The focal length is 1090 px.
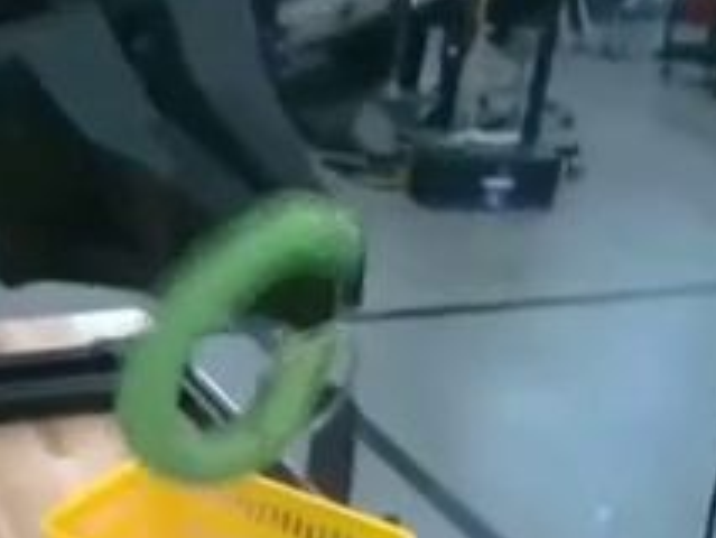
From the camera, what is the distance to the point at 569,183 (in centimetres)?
498.3

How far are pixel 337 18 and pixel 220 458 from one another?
0.428 feet

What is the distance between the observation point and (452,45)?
4818 mm

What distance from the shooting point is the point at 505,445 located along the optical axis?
2630 millimetres

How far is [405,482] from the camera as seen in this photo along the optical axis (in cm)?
240.9

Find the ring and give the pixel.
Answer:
[236, 331]

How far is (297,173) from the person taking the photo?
0.21 meters

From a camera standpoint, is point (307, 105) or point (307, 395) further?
point (307, 105)

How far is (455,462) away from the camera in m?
2.52

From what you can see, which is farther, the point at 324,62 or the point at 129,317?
the point at 129,317

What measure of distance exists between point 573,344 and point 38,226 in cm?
312.2

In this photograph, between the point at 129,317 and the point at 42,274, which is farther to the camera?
the point at 129,317

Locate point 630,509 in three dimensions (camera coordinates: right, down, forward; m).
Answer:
(0.551, 0.508, 2.432)

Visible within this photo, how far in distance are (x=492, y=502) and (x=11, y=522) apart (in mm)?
1879

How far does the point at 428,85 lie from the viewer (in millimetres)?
4992

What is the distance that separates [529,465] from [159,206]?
95.55 inches

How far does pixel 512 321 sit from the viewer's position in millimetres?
3392

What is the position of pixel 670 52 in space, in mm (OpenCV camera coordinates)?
(1532, -1084, 6335)
